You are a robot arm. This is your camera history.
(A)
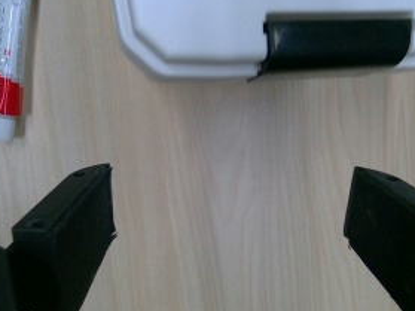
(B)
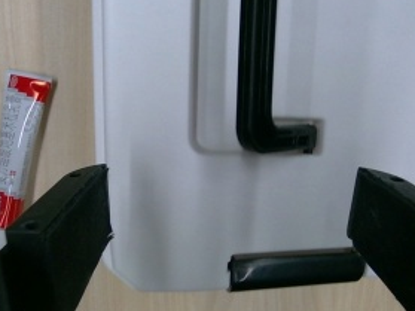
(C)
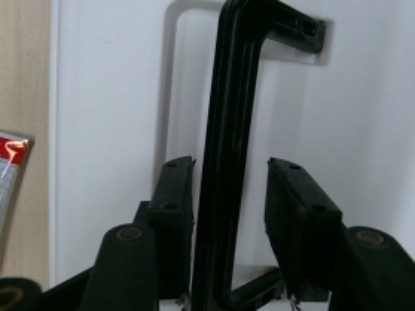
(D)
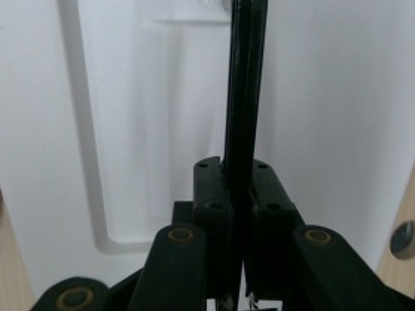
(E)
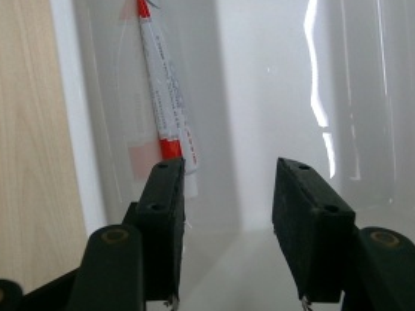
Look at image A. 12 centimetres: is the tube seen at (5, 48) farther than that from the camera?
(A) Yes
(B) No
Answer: A
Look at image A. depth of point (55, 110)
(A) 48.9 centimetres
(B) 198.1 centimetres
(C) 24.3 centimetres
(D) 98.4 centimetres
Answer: C
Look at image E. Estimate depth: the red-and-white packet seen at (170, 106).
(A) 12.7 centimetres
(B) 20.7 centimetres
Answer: B
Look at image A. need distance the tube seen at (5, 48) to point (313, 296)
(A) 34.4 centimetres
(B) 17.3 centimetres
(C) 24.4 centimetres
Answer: A
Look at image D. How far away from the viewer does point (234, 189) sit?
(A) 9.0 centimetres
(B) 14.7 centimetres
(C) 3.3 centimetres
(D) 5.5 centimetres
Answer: A
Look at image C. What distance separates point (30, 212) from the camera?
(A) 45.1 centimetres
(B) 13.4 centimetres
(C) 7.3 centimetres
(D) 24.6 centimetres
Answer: D
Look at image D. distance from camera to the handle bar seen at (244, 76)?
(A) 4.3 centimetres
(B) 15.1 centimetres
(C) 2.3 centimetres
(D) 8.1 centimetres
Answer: D
